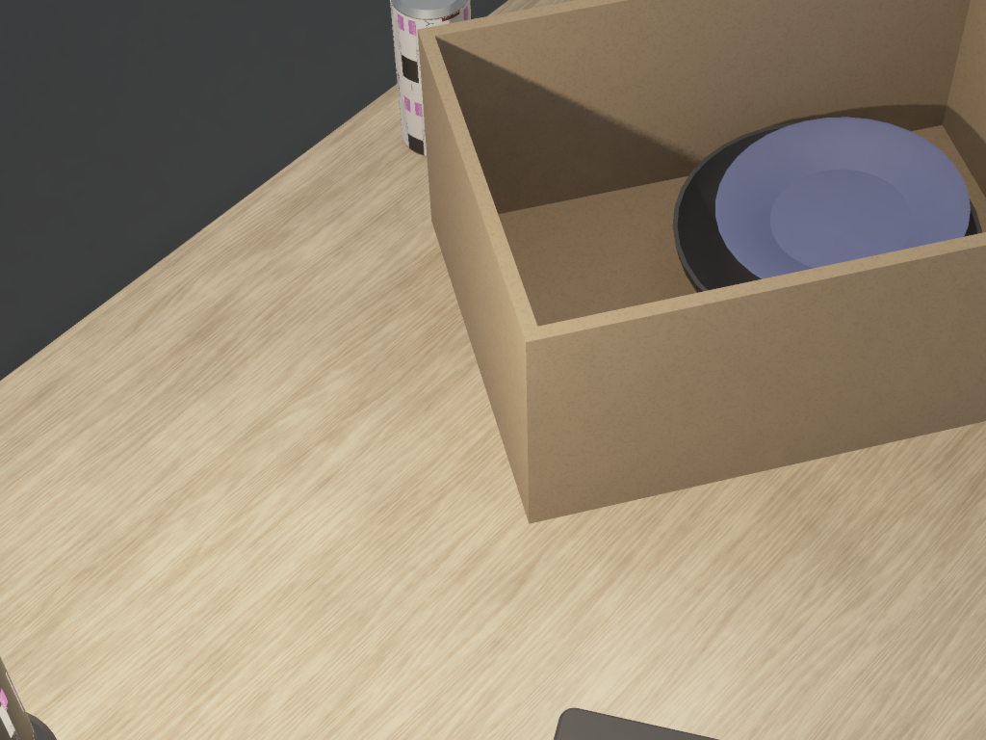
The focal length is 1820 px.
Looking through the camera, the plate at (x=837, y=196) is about 1.20m away.
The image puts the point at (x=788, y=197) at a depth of 1.20m.
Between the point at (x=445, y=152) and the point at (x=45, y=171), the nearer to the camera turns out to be the point at (x=445, y=152).
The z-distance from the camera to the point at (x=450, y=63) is 1.14m.
